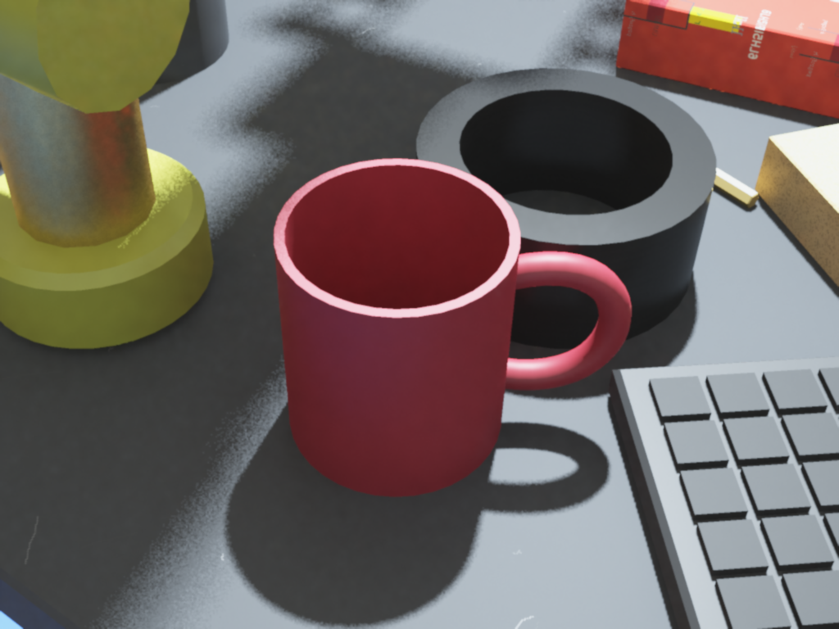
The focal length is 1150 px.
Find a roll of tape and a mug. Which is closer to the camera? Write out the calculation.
Roll of tape: pixel (592, 160), depth ≈ 45.7 cm
Mug: pixel (419, 364), depth ≈ 31.8 cm
Depths: 31.8 < 45.7
Answer: mug
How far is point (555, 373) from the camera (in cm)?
36.6
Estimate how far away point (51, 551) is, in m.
0.341
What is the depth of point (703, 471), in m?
0.346
